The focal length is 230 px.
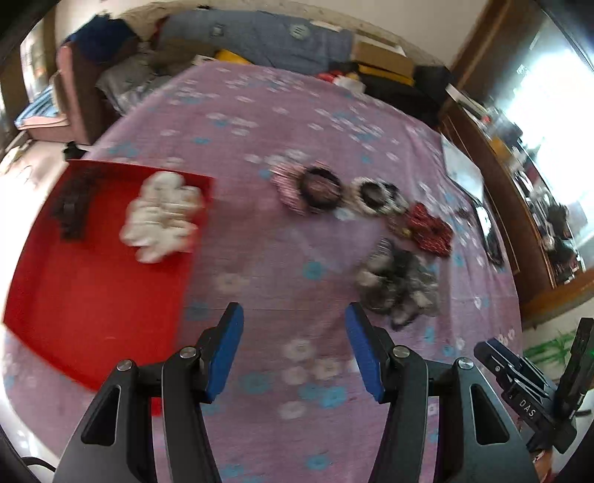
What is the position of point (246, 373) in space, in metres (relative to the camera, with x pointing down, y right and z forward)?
(0.111, -0.044, 0.179)

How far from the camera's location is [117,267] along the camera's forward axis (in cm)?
18.1

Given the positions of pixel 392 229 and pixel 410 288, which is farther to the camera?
pixel 392 229

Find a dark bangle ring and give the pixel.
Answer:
[320,187]

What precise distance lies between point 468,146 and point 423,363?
1.041 meters

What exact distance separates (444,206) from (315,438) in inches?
17.11

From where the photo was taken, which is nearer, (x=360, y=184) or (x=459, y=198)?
(x=360, y=184)

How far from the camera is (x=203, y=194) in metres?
0.228

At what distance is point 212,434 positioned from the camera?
14.1 centimetres

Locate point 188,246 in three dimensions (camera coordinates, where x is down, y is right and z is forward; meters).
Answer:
(-0.002, -0.098, 0.193)

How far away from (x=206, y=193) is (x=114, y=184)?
137 mm

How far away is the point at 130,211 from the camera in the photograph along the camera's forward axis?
0.634 ft

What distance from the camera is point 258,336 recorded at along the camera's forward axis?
197mm

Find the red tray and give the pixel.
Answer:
(85, 297)

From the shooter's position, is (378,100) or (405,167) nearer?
(405,167)

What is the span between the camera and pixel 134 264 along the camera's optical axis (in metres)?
0.189

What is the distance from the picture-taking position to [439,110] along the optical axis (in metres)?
0.991

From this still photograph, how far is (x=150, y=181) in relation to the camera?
0.197 metres

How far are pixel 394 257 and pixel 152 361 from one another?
258 millimetres
